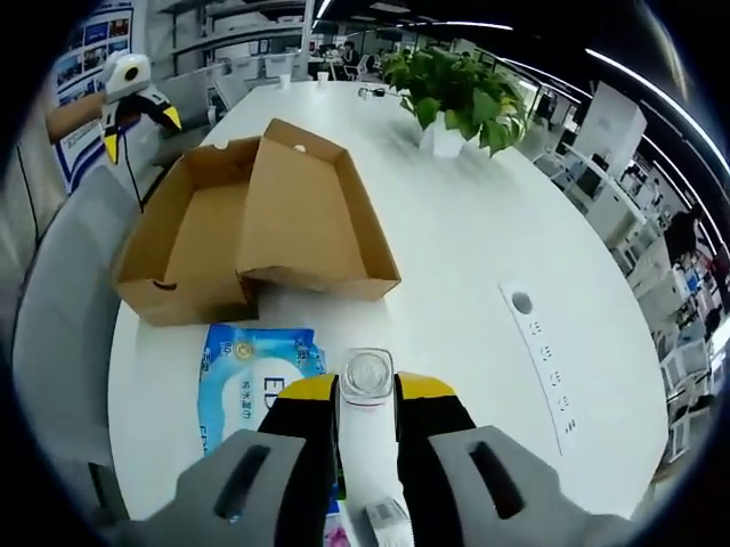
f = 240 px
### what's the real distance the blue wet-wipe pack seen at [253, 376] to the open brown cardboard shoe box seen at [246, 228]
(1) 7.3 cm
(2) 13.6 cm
(2) 13.6 cm

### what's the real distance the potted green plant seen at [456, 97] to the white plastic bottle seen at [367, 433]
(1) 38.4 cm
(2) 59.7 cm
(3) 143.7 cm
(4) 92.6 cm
(2) 59.7 cm

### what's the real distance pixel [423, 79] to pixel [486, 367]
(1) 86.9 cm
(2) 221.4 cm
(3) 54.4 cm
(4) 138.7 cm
(3) 54.4 cm

